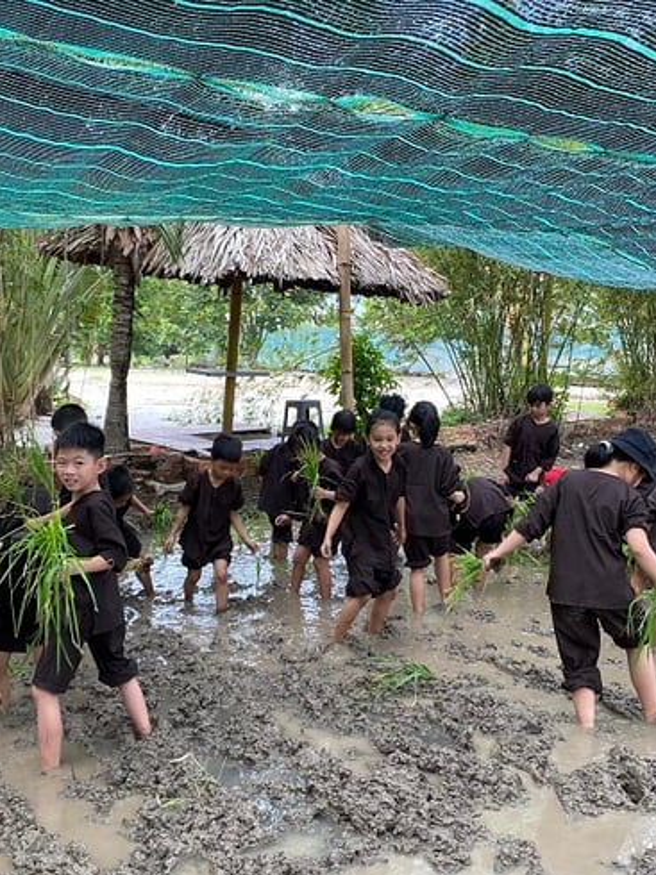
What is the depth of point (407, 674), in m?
4.602
